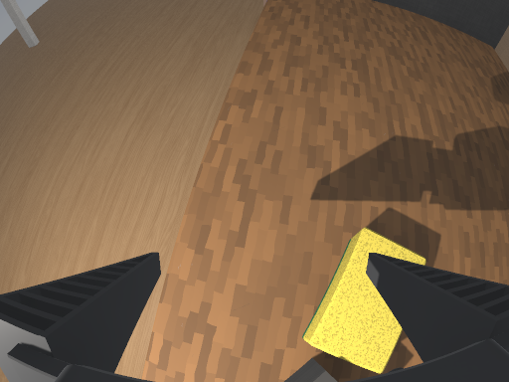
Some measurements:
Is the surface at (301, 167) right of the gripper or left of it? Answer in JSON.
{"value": "right"}
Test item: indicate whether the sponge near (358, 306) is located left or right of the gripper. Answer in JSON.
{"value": "right"}
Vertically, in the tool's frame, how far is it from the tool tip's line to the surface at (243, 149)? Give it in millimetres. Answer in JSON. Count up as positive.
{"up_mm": 58}
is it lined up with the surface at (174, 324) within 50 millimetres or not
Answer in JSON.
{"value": false}
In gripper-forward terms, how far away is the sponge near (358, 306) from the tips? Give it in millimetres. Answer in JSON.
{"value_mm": 30}
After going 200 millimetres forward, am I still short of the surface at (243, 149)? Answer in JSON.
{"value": false}
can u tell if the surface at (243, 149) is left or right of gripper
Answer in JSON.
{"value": "left"}
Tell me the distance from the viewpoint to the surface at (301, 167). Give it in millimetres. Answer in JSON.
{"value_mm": 257}
